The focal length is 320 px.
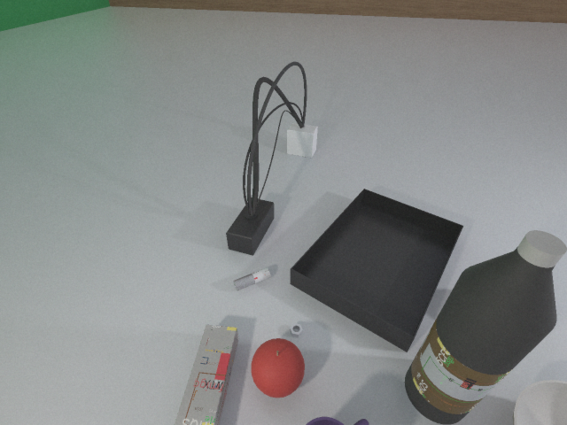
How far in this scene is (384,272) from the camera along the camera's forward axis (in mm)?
643

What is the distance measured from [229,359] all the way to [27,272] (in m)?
0.477

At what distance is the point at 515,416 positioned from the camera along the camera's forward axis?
1.314ft

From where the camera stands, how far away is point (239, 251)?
685 mm

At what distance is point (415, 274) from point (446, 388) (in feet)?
0.906

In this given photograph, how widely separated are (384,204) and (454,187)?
248mm

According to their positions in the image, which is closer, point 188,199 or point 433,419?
point 433,419

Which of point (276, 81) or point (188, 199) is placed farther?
point (188, 199)

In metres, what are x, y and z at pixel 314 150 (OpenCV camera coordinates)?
(0.096, -0.195, 1.001)

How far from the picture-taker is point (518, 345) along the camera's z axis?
30.2 centimetres

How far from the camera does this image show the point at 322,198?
0.835 metres

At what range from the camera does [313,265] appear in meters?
0.657

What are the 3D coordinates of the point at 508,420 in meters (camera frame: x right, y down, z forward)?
(0.314, 0.289, 0.445)

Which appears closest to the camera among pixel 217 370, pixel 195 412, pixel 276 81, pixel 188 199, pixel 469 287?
pixel 469 287

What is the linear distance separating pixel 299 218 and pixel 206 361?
0.398m

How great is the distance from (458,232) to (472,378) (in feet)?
1.354

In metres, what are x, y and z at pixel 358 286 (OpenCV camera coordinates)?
(0.144, 0.142, 0.616)

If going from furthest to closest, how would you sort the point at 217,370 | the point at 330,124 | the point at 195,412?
the point at 330,124 → the point at 217,370 → the point at 195,412

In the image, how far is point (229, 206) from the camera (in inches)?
31.83

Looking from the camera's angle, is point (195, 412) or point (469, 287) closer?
point (469, 287)

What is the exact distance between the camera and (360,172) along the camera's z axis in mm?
933

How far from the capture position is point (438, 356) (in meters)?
0.379

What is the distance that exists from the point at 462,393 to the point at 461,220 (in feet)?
1.594
